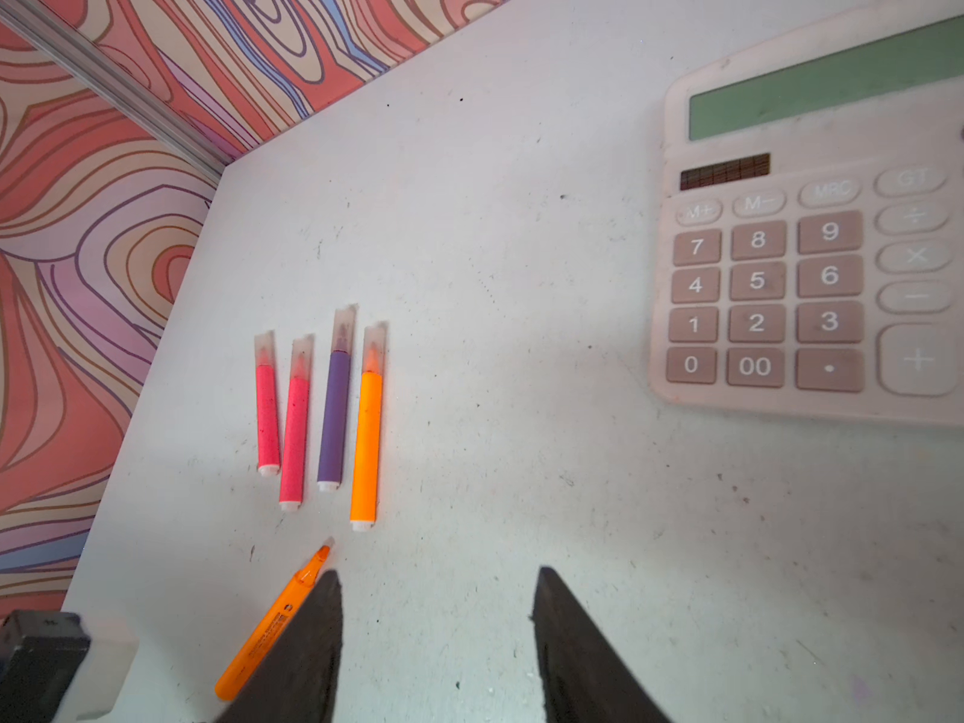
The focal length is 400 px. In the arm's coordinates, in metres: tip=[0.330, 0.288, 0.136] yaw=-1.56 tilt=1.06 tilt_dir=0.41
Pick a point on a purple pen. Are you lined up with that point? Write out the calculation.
Purple pen: at (347, 314)
Spot straight below the gripper: (577, 584)
Gap right in the picture ~ -0.153 m
Gap up in the picture ~ 0.185 m
Picture right, in the arm's axes = (cos(yaw), sin(yaw)) = (cos(-1.56), sin(-1.56)) = (0.011, -1.000)
Picture up, in the arm's axes = (-sin(yaw), cos(yaw)) = (1.000, 0.011)
Move = gap right * picture right + gap up * picture up = -0.153 * (0.011, -1.000) + 0.185 * (1.000, 0.011) = (0.183, 0.155) m
Goal = tip + move = (0.330, 0.288) + (0.183, 0.155) = (0.513, 0.443) m
Length of the move = sqrt(0.183**2 + 0.155**2) = 0.240 m
Lined up (within 0.02 m)? 0.240 >= 0.02, so no
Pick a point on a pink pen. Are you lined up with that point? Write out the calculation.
Pink pen: at (303, 347)
Spot straight below the gripper: (577, 584)
Gap right in the picture ~ -0.201 m
Gap up in the picture ~ 0.169 m
Picture right, in the arm's axes = (cos(yaw), sin(yaw)) = (cos(-1.56), sin(-1.56)) = (0.011, -1.000)
Picture up, in the arm's axes = (-sin(yaw), cos(yaw)) = (1.000, 0.011)
Move = gap right * picture right + gap up * picture up = -0.201 * (0.011, -1.000) + 0.169 * (1.000, 0.011) = (0.167, 0.203) m
Goal = tip + move = (0.330, 0.288) + (0.167, 0.203) = (0.497, 0.491) m
Length of the move = sqrt(0.167**2 + 0.203**2) = 0.263 m
Lined up (within 0.02 m)? 0.263 >= 0.02, so no
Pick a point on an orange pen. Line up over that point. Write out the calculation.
Orange pen: at (363, 510)
Spot straight below the gripper: (577, 584)
Gap right in the picture ~ -0.123 m
Gap up in the picture ~ 0.038 m
Picture right, in the arm's axes = (cos(yaw), sin(yaw)) = (cos(-1.56), sin(-1.56)) = (0.011, -1.000)
Picture up, in the arm's axes = (-sin(yaw), cos(yaw)) = (1.000, 0.011)
Move = gap right * picture right + gap up * picture up = -0.123 * (0.011, -1.000) + 0.038 * (1.000, 0.011) = (0.037, 0.123) m
Goal = tip + move = (0.330, 0.288) + (0.037, 0.123) = (0.367, 0.411) m
Length of the move = sqrt(0.037**2 + 0.123**2) = 0.128 m
Already lined up (within 0.02 m)? 0.128 >= 0.02, so no
